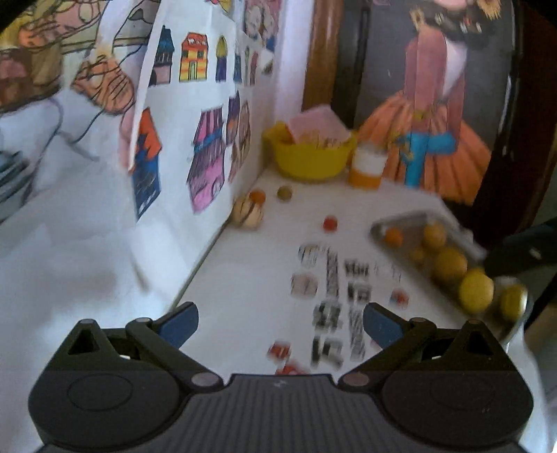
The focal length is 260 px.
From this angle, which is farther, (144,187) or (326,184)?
(326,184)

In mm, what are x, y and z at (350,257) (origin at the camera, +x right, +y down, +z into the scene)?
(102, 23, 368)

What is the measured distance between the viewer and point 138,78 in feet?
0.414

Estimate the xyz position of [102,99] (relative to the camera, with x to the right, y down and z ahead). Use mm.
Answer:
(-103, -82, 106)

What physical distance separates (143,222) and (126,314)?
7.5cm

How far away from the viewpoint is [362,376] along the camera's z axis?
5.9 centimetres

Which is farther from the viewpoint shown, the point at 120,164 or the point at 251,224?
the point at 251,224

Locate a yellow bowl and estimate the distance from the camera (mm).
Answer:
[310, 159], 509 mm

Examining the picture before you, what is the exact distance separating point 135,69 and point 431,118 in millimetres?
946

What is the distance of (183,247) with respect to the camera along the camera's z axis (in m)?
0.241

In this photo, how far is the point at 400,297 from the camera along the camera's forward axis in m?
0.308

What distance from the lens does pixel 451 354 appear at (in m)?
0.061

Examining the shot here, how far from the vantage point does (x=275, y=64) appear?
511 millimetres

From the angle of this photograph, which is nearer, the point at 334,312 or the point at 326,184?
the point at 334,312

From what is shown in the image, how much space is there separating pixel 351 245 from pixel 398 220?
0.129 meters

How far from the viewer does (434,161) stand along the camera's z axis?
82.2 cm

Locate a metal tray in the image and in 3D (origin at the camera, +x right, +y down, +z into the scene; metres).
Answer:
[400,221], at (0.228, -0.037, 0.449)

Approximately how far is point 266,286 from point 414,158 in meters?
0.828

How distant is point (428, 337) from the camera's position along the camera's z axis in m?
0.074

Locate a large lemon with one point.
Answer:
(475, 291)

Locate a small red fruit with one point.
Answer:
(330,223)

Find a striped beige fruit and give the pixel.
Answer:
[246, 212]
